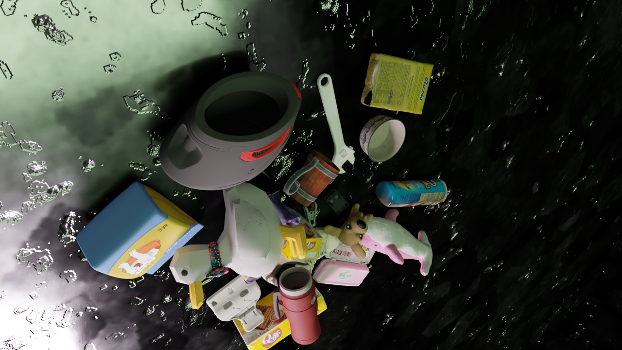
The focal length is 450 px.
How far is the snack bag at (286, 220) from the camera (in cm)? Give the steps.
Edges: (278, 191), (251, 283)
Real size across the line of sight ≈ 22.2 cm
Size in the image = √((278 - 251)² + (283 - 191)²) = 96 px
Depth = focal length · real size / size in the image = 450 · 22.2 / 96 = 104.1 cm
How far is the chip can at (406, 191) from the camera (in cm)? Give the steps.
Edges: (375, 194), (447, 192)
Real size across the line of sight ≈ 20.5 cm
Size in the image = √((447 - 375)² + (194 - 192)²) = 72 px
Depth = focal length · real size / size in the image = 450 · 20.5 / 72 = 128.1 cm
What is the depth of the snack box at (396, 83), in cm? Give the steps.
Edges: (365, 77), (427, 90)
Real size across the line of sight ≈ 14.6 cm
Size in the image = √((427 - 365)² + (90 - 77)²) = 63 px
Depth = focal length · real size / size in the image = 450 · 14.6 / 63 = 104.3 cm
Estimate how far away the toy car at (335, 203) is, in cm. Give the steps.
Edges: (328, 193), (343, 210)
Real size across the line of sight ≈ 5.9 cm
Size in the image = √((343 - 328)² + (210 - 193)²) = 23 px
Depth = focal length · real size / size in the image = 450 · 5.9 / 23 = 115.4 cm
